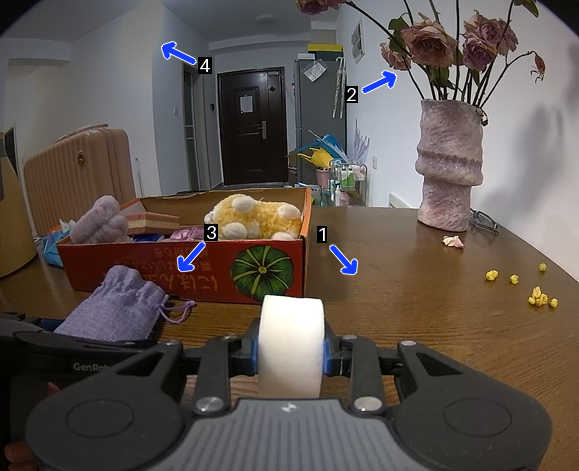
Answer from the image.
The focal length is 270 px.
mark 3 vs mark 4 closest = Mark 3.
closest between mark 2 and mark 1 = Mark 1.
